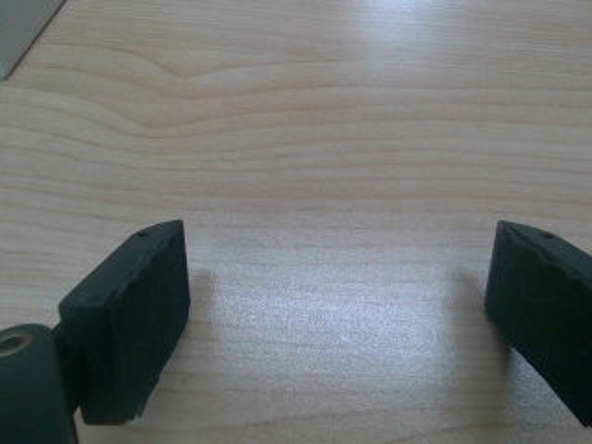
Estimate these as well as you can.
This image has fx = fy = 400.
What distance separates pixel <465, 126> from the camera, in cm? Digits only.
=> 13.4
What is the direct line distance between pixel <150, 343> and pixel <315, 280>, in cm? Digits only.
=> 5.0
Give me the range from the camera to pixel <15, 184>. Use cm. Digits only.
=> 12.6
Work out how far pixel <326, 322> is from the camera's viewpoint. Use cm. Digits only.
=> 10.5
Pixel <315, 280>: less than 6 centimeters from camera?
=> no
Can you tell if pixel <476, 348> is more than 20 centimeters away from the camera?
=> no
